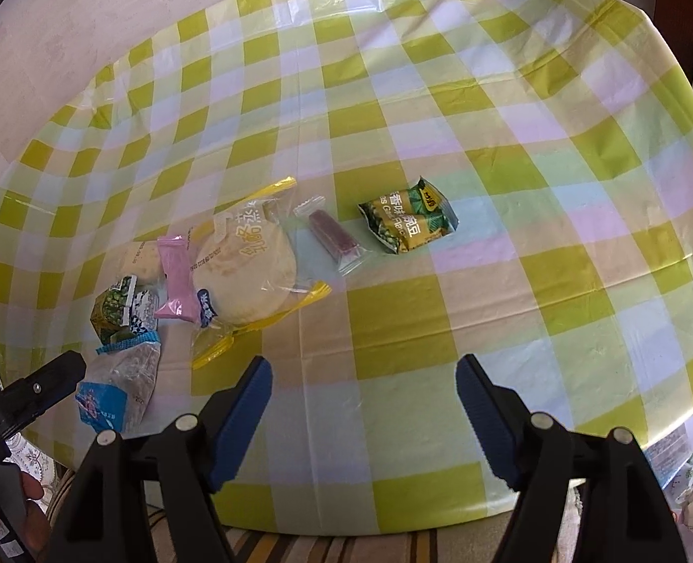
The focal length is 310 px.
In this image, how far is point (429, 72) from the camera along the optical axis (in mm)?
283

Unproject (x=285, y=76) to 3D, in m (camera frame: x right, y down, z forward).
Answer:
(-0.088, -0.279, 0.344)

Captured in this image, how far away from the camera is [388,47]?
314 mm

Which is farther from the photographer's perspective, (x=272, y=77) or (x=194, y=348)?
(x=272, y=77)

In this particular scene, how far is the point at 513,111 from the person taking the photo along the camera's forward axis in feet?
0.770

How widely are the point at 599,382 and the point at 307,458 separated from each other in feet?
0.562

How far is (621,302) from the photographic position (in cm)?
14.0

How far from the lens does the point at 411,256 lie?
19.1 centimetres

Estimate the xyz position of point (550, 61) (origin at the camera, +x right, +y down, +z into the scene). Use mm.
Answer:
(216, -241, 211)

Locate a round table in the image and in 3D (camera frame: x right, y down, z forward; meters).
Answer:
(465, 105), at (0.117, -0.177, 0.253)

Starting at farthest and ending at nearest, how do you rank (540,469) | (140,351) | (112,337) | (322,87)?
1. (322,87)
2. (112,337)
3. (140,351)
4. (540,469)

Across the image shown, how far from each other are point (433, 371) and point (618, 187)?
22.8cm

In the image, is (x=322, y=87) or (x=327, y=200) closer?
(x=327, y=200)

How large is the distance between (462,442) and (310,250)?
153 mm

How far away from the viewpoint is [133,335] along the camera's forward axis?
205 millimetres

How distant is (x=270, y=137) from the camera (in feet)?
0.982

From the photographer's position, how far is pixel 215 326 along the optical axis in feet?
0.530

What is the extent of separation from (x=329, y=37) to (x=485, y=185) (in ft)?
1.128
